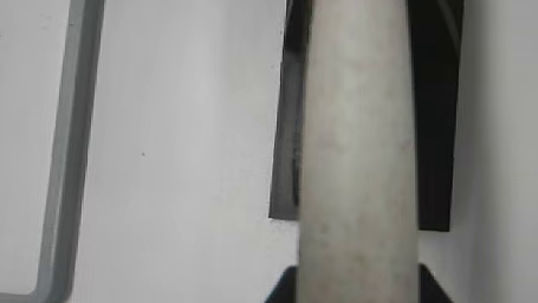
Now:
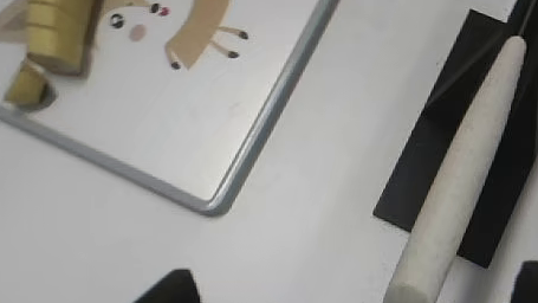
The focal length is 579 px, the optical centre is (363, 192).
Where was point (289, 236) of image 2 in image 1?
[169, 290]
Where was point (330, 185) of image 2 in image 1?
[198, 198]
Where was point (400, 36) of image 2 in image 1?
out of view
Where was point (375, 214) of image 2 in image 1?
[271, 217]
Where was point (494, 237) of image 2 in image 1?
[445, 185]
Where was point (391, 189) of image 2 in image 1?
[284, 174]
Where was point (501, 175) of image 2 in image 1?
[425, 97]
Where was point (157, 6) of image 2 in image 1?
out of view
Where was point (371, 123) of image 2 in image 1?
[222, 90]
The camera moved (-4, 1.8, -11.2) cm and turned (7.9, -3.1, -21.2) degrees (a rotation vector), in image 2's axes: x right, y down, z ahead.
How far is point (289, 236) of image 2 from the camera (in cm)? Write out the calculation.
Same point in image 1: (169, 290)
Lens distortion: small
Without the rotation = (169, 290) rotated by (-7.9, 3.1, 21.2) degrees = (161, 297)
Disparity in x = 161 - 289 = -128 px
Pixels from centre = 161 - 363 = -202 px
Depth = (focal length * move right - pixels from centre * move ahead) / disparity = (579 * (-4) - (-202) * (-11.2)) / (-128) = (-2316 - 2262.4) / (-128) = -4578.4 / (-128) = 35.8 cm
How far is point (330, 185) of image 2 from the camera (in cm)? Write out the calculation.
Same point in image 1: (198, 198)
Lens distortion: small
Without the rotation = (198, 198) rotated by (-7.9, 3.1, 21.2) degrees = (225, 222)
Disparity in x = 225 - 330 = -105 px
Pixels from centre = 225 - 363 = -138 px
Depth = (focal length * move right - pixels from centre * move ahead) / disparity = (579 * (-4) - (-138) * (-11.2)) / (-105) = (-2316 - 1545.6) / (-105) = -3861.6 / (-105) = 36.8 cm
